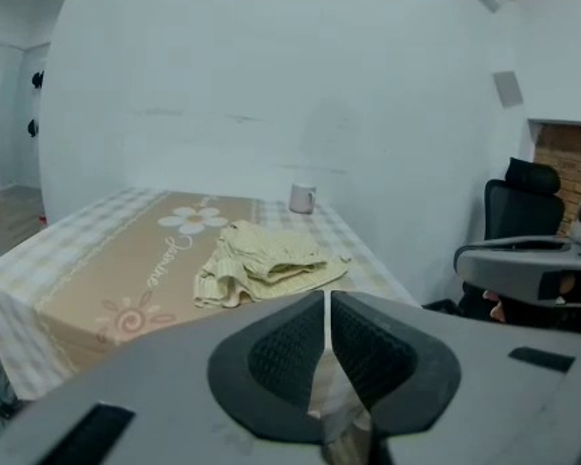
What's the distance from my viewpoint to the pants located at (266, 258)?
32.2cm
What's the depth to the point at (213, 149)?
65.8cm
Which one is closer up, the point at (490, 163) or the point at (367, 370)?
The point at (367, 370)
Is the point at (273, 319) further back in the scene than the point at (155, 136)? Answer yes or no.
No
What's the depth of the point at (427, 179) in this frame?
80.0cm
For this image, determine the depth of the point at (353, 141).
69.4cm
